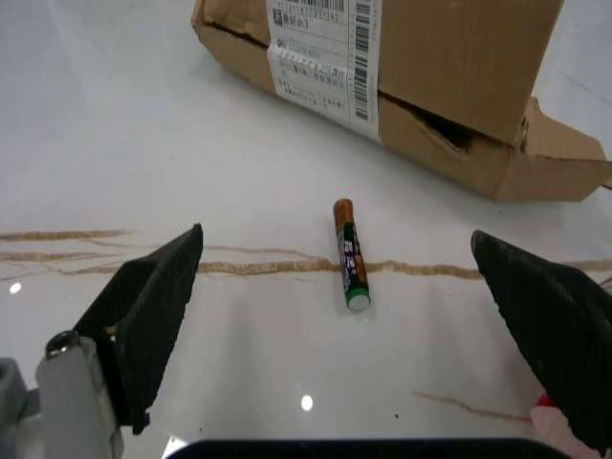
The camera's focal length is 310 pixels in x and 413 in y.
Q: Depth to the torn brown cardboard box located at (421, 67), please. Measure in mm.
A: 132 millimeters.
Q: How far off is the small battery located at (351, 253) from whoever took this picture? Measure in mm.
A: 135 millimeters.
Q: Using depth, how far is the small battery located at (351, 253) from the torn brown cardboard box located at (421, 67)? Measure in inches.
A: 2.6 inches.
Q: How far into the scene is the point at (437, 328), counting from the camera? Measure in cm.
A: 12.6 centimeters.
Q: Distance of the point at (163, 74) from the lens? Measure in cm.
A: 24.9 centimeters.
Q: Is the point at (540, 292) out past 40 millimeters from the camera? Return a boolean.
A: True
